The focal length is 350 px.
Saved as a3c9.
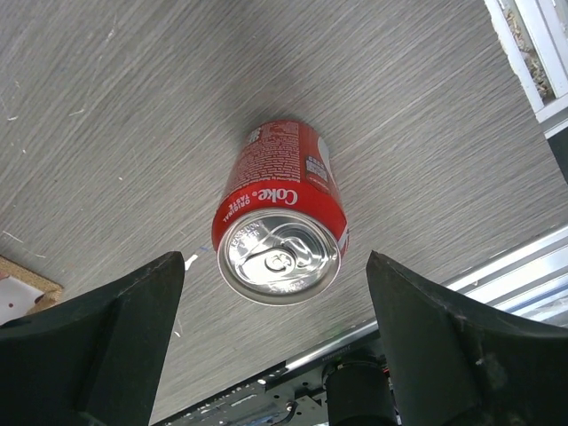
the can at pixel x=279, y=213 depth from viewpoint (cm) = 14.4
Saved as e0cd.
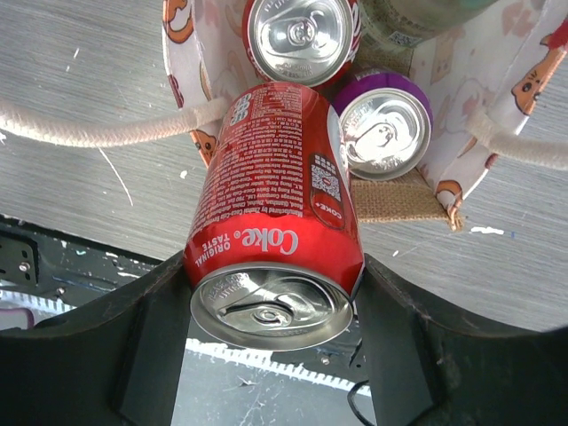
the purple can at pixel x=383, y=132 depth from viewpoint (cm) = 19.8
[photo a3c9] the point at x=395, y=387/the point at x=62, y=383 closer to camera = point at x=62, y=383
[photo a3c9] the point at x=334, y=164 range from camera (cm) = 25.0
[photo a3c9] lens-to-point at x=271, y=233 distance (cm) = 14.8
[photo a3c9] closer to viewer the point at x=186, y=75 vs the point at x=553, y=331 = point at x=553, y=331
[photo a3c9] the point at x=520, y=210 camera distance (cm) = 26.3
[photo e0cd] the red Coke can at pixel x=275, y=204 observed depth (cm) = 10.8
